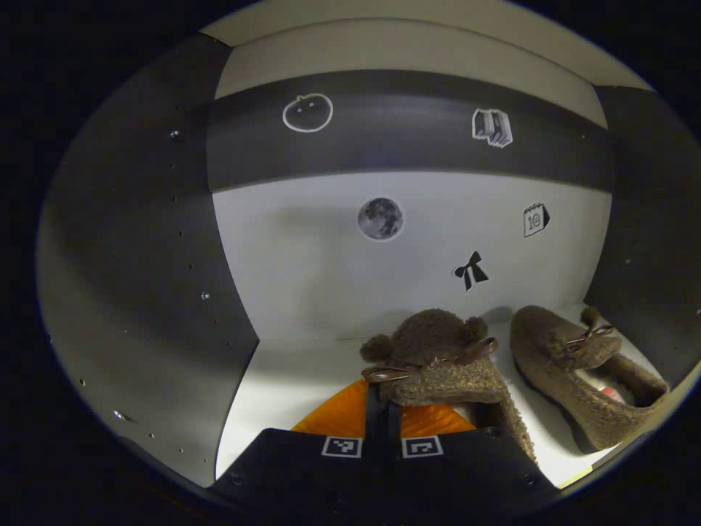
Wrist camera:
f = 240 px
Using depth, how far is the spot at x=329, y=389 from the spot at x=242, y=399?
9.7 centimeters.
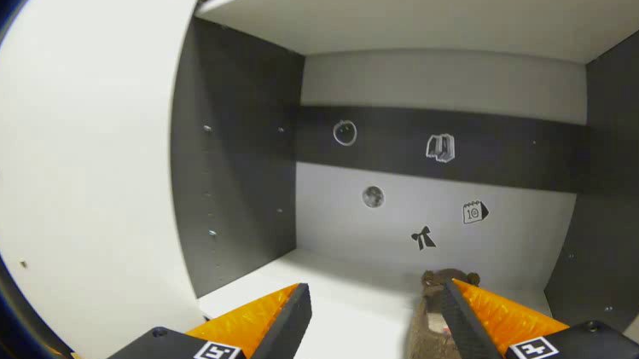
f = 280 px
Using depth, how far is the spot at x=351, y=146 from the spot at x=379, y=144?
5.1 centimeters.
